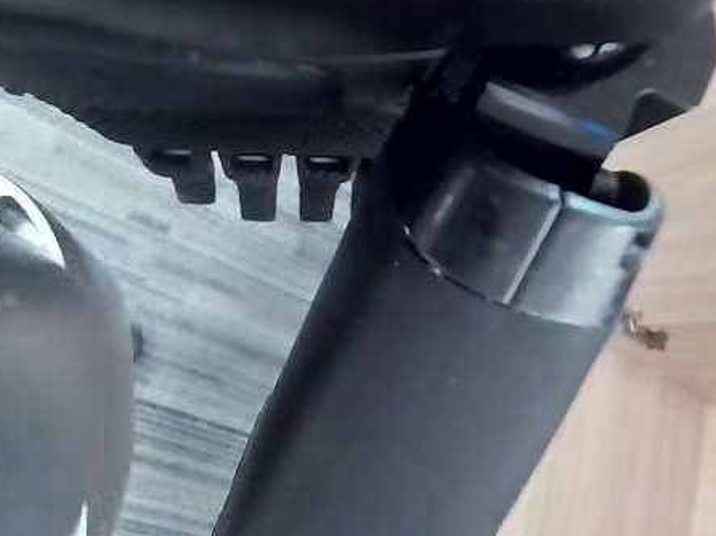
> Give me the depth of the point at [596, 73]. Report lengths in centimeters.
5.1 cm.
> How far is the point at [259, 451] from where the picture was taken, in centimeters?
6.1 cm.
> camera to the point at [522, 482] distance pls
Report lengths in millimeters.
62 mm.
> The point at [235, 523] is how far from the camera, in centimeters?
6.4 cm.
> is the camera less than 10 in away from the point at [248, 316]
No.
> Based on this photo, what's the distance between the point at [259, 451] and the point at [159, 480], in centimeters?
57.4 cm.
